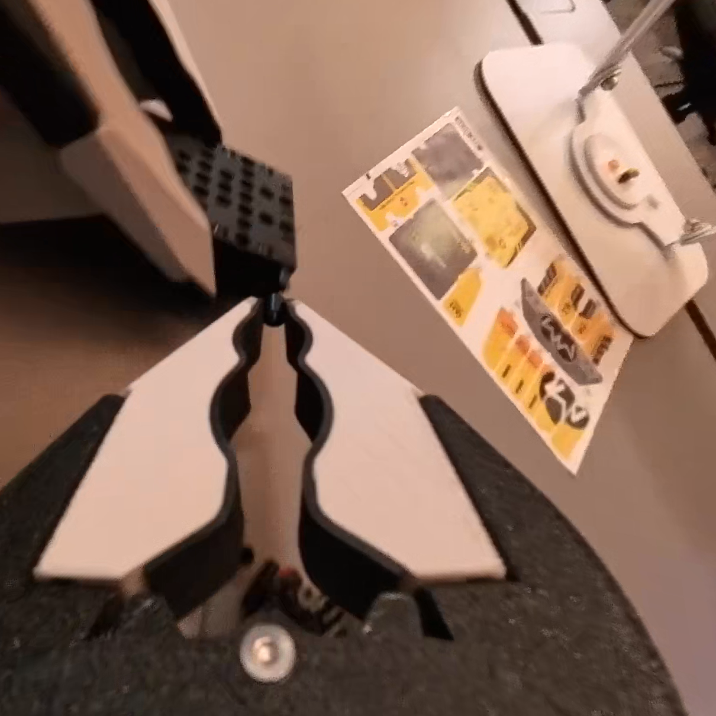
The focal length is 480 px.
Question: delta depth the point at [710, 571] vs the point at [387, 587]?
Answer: 257 mm

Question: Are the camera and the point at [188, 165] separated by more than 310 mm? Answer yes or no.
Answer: No

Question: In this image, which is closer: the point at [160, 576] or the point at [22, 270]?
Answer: The point at [160, 576]

